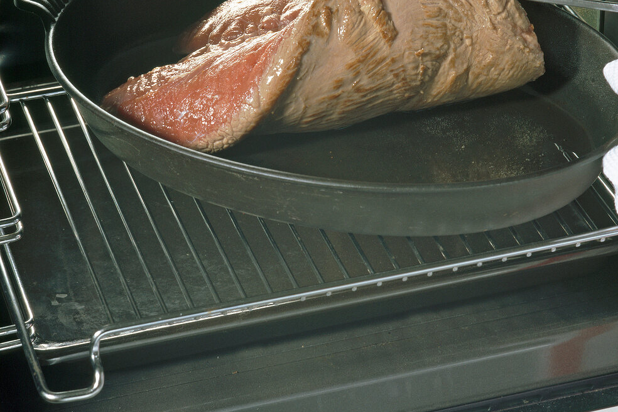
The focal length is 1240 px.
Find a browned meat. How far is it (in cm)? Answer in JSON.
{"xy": [345, 48], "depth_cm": 72.0}
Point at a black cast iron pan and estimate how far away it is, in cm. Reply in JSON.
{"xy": [344, 162], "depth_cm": 74.9}
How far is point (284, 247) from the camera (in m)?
0.761
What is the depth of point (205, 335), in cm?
71.0
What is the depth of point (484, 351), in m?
0.704
